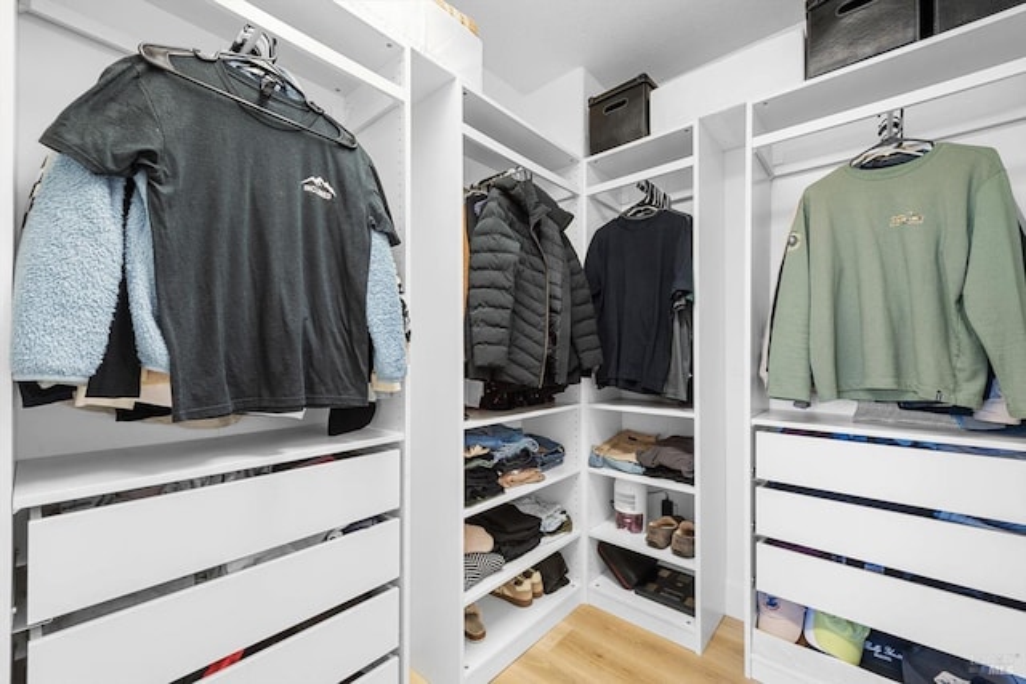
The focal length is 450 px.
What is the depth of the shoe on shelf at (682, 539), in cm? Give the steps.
Edges: (683, 520), (683, 558)
True size ≈ 15.1 cm
Apparent size = 558 - 520 = 38 px
Distance from the camera = focal length × true size / apparent size = 450 × 15.1 / 38 = 178.8 cm
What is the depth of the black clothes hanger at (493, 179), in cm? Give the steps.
Edges: (465, 189), (531, 171)
True size ≈ 25.8 cm
Apparent size = √((531 - 465)² + (189 - 171)²) = 68 px
Distance from the camera = focal length × true size / apparent size = 450 × 25.8 / 68 = 170.7 cm
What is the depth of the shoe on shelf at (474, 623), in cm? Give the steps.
Edges: (473, 604), (475, 641)
True size ≈ 13.6 cm
Apparent size = √((475 - 473)² + (641 - 604)²) = 37 px
Distance from the camera = focal length × true size / apparent size = 450 × 13.6 / 37 = 165.4 cm
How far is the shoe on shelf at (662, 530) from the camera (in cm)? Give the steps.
Edges: (645, 529), (676, 529)
True size ≈ 12.8 cm
Apparent size = 676 - 645 = 31 px
Distance from the camera = focal length × true size / apparent size = 450 × 12.8 / 31 = 185.8 cm
